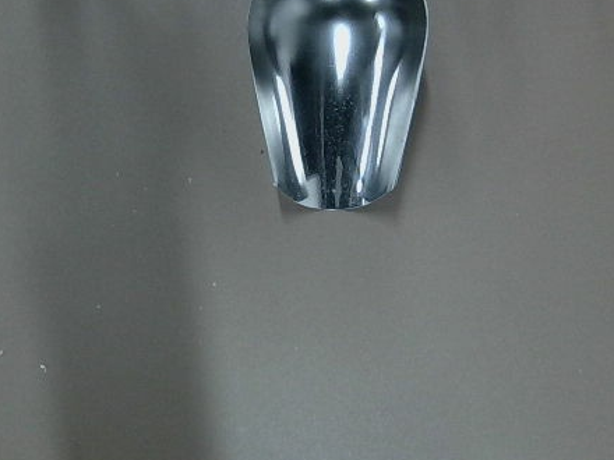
depth of the metal scoop at (338, 74): 350 millimeters.
depth of the spot at pixel (53, 457): 383 millimeters.
depth of the spot at pixel (31, 220): 382 millimeters.
